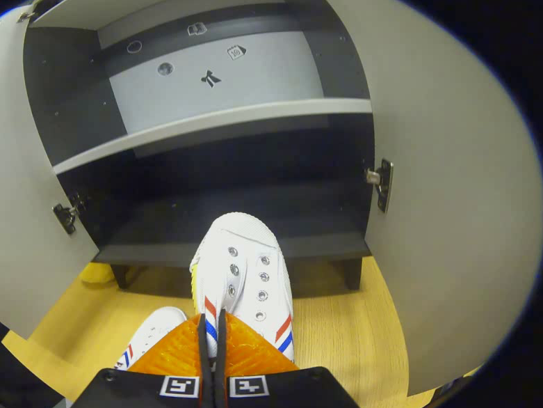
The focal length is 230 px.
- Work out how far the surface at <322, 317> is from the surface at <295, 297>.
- 6.2 centimeters
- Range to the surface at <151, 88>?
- 43.6 centimeters
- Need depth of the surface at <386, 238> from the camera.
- 21.6 centimeters
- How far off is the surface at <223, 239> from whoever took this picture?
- 15.8 centimeters
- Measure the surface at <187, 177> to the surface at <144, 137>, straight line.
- 35.9 centimeters
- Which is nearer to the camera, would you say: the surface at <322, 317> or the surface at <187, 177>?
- the surface at <322, 317>
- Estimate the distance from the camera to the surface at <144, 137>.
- 19.8 centimeters
